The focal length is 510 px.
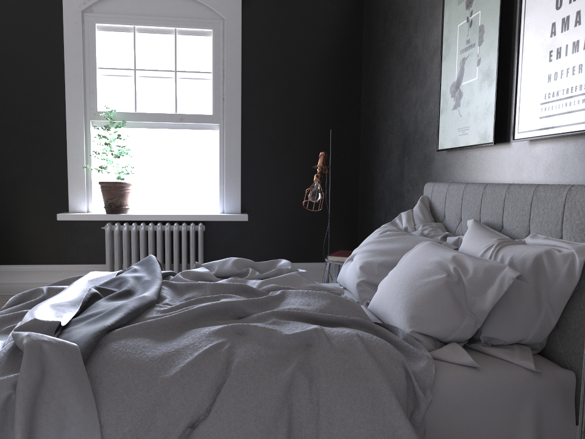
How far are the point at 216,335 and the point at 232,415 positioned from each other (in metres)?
0.37

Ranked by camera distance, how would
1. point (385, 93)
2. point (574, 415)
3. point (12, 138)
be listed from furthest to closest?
1. point (12, 138)
2. point (385, 93)
3. point (574, 415)

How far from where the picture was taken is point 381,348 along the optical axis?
1.98 metres

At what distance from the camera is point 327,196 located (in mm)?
5942

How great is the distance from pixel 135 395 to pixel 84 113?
443cm

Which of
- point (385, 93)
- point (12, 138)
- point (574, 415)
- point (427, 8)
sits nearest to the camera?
point (574, 415)

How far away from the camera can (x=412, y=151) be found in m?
4.28

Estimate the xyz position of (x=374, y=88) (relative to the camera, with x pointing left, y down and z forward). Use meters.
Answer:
(-0.87, -1.49, 5.37)

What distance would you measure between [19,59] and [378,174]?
3.98 meters

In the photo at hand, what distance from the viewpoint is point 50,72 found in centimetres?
541

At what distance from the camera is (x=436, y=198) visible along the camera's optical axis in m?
3.39

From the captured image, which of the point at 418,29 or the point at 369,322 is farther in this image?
the point at 418,29

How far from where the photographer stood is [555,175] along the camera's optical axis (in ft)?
7.94

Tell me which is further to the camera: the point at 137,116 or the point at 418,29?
the point at 137,116

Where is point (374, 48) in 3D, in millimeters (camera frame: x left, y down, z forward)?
(-869, -1920, 5367)

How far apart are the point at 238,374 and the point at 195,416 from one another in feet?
0.67

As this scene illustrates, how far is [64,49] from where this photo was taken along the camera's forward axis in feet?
17.3

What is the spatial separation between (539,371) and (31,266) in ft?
17.3

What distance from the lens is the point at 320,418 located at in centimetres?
175

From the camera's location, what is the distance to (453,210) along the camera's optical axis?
123 inches

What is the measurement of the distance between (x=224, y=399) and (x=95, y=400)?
428 millimetres

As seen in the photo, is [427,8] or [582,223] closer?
[582,223]

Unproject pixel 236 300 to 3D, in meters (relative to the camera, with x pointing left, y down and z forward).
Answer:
(0.26, 0.33, 2.36)
